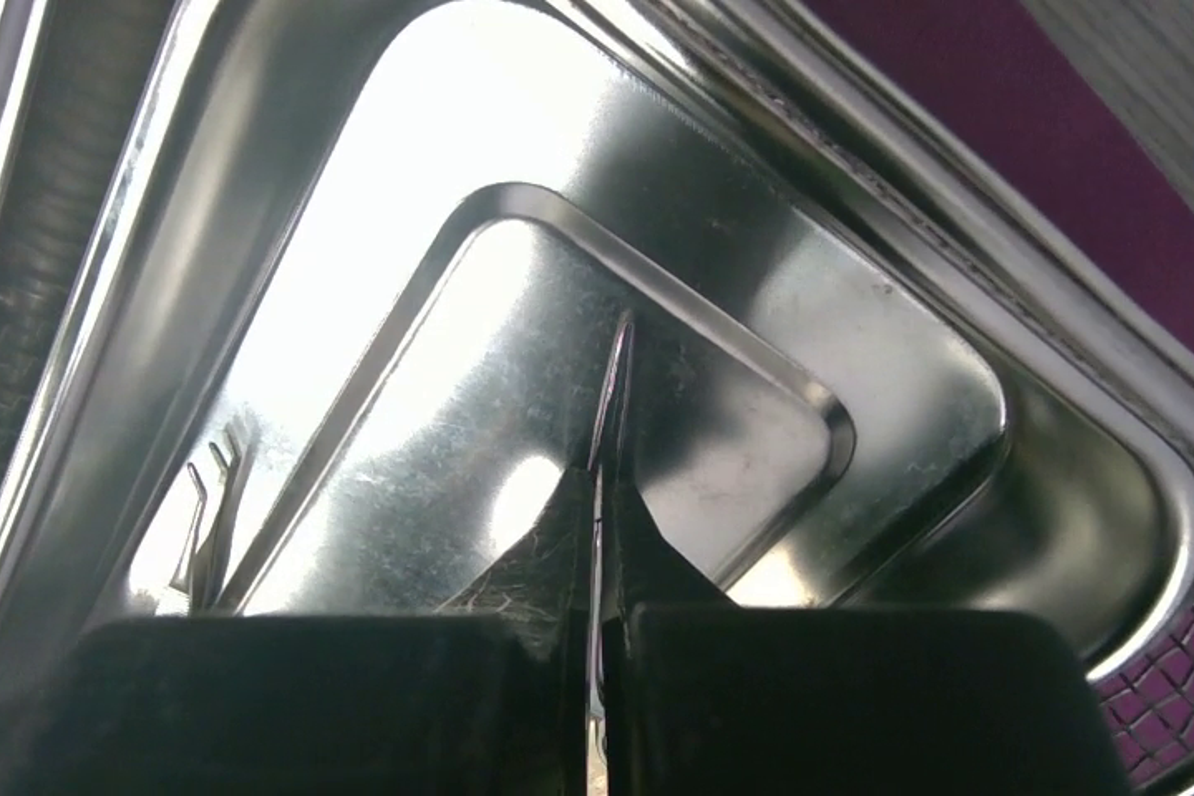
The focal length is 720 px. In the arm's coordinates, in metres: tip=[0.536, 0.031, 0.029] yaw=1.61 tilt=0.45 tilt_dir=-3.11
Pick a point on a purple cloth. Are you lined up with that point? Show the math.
Purple cloth: pixel (965, 53)
Where the gripper would land: (599, 473)
Error right in the picture ~ 0.063 m
Error up in the picture ~ 0.083 m
Picture right, in the arm's axes = (cos(yaw), sin(yaw)) = (cos(1.61), sin(1.61)) = (-0.039, 0.999)
Picture up, in the arm's axes = (-sin(yaw), cos(yaw)) = (-0.999, -0.039)
Move = error right * picture right + error up * picture up = 0.063 * (-0.039, 0.999) + 0.083 * (-0.999, -0.039) = (-0.085, 0.060) m
Goal = tip + move = (0.536, 0.031) + (-0.085, 0.060) = (0.451, 0.091) m
Distance to move = sqrt((-0.085)**2 + 0.060**2) = 0.104 m
Lined up (within 0.02 m)? 0.104 >= 0.02, so no
